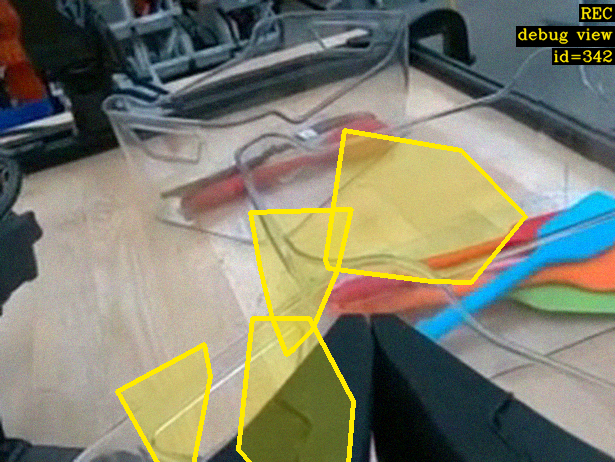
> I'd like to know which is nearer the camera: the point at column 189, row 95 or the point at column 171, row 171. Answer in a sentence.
Between the point at column 189, row 95 and the point at column 171, row 171, the one that comes first in depth is the point at column 171, row 171.
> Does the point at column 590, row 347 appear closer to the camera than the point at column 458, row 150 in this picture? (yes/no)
yes
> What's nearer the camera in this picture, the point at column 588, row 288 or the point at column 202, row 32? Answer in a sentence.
Comparing the point at column 588, row 288 and the point at column 202, row 32, the smaller distance from the camera belongs to the point at column 588, row 288.
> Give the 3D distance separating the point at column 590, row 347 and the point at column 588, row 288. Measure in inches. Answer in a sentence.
The real-world distance between the point at column 590, row 347 and the point at column 588, row 288 is approximately 1.6 in.
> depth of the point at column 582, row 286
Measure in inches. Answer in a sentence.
Measured from the camera, the point at column 582, row 286 is 15.6 in away.
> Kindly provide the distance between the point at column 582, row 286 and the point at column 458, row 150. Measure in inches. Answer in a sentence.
The straight-line distance between the point at column 582, row 286 and the point at column 458, row 150 is 8.8 in.
